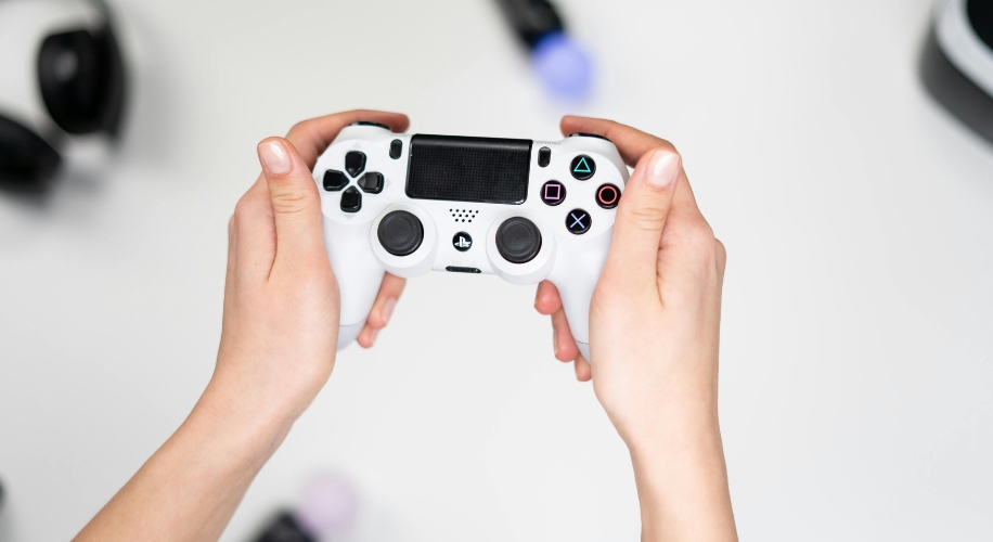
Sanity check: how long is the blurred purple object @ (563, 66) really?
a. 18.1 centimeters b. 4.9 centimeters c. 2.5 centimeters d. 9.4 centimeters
b
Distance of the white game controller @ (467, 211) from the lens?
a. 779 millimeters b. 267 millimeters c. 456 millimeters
c
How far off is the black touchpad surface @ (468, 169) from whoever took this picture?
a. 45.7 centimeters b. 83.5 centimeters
a
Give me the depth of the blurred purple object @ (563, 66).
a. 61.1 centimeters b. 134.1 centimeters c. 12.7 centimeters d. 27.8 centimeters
a
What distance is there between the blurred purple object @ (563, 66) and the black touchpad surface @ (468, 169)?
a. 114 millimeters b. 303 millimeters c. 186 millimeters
c
